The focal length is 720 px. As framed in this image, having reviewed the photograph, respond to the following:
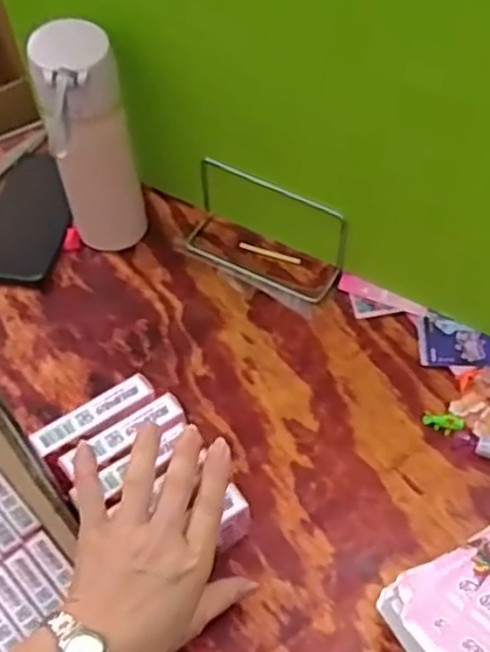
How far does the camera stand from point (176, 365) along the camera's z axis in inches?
25.08

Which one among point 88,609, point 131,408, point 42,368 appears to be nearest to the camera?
point 88,609

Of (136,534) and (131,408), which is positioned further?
(131,408)

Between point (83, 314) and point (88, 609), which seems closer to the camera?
point (88, 609)

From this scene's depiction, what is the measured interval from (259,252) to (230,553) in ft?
1.005

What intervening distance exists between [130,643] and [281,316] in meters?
0.337

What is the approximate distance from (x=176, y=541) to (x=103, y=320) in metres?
0.280

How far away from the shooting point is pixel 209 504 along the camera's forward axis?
46.6 centimetres

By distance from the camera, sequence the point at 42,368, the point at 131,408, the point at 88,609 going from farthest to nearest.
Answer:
the point at 42,368
the point at 131,408
the point at 88,609

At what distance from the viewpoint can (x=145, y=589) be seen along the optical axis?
41.9cm

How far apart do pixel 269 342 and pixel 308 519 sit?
0.172 meters

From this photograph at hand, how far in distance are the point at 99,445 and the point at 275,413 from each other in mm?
157

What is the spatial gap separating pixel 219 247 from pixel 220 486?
0.307 meters

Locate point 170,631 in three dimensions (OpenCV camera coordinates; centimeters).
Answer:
(-4.5, 18.6, 42.2)

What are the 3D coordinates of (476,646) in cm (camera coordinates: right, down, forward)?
(15.0, 20.9, 43.4)

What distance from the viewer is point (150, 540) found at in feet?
1.421

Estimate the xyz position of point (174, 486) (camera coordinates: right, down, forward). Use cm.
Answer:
(-4.5, 10.6, 46.3)

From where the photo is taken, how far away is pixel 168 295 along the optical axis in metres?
0.686

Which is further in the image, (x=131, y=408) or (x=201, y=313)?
(x=201, y=313)

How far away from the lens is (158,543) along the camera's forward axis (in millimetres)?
433

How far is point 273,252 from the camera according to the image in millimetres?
717

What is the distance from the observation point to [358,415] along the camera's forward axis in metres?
0.602

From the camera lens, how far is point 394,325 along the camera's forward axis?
0.659m
